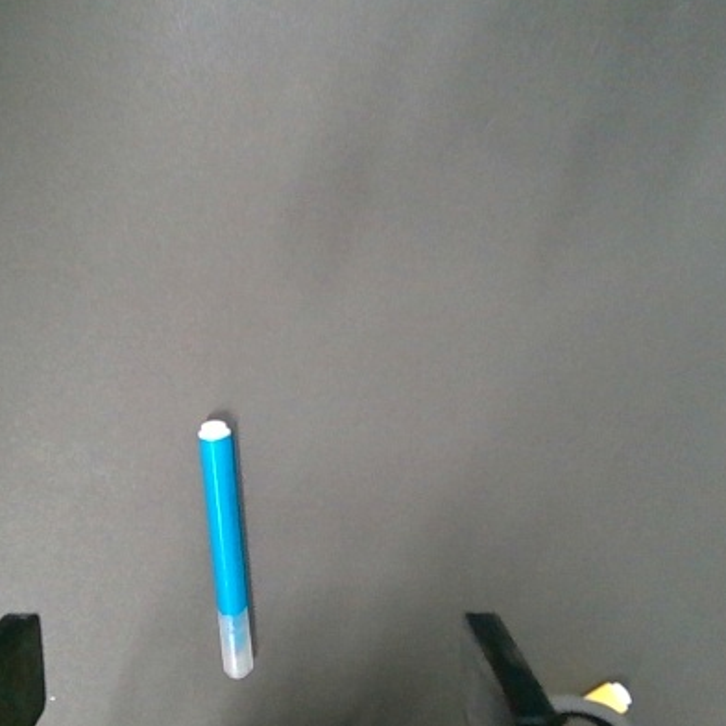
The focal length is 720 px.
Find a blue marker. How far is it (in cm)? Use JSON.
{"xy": [217, 453], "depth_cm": 33.5}
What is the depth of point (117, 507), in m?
0.353
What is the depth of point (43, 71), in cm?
31.2
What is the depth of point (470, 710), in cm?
14.1
